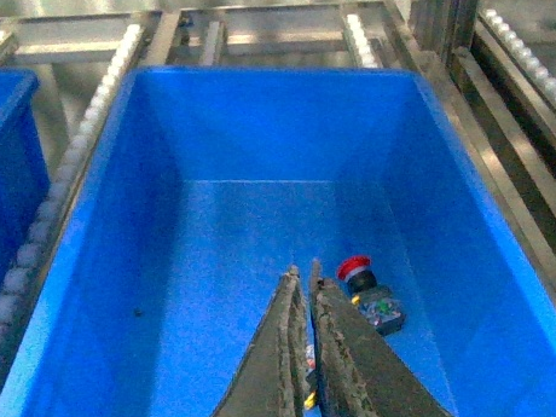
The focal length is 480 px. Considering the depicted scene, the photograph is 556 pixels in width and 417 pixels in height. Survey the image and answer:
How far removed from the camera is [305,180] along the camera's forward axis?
0.68m

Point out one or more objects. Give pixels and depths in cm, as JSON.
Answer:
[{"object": "box", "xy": [98, 289], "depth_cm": 40.5}, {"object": "red button", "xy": [357, 270], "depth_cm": 52.8}]

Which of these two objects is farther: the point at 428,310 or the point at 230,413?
the point at 428,310

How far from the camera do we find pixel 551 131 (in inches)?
29.46

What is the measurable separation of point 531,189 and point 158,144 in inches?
20.44

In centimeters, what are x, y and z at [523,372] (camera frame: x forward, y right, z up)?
(34.1, 17.0, -11.4)

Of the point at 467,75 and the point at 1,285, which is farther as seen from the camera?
the point at 467,75

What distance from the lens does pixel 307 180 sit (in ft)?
2.24

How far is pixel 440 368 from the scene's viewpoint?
1.503 ft

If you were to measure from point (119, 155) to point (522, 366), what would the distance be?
0.39 m

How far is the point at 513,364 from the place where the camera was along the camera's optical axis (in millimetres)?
353

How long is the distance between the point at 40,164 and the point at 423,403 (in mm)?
670

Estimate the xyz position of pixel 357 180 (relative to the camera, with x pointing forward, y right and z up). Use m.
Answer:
(0.683, 0.111, 0.040)

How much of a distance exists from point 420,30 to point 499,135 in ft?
0.95

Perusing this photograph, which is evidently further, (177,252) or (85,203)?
(177,252)

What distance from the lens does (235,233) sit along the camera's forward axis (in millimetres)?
607

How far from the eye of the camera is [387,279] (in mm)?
548

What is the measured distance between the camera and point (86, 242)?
0.38 meters
